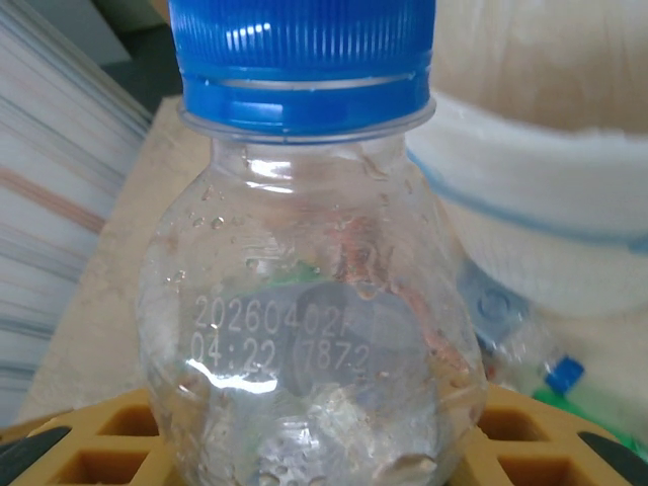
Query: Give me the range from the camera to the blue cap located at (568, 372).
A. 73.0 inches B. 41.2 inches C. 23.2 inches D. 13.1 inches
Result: D. 13.1 inches
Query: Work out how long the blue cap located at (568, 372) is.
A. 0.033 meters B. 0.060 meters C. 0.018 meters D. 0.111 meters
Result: A. 0.033 meters
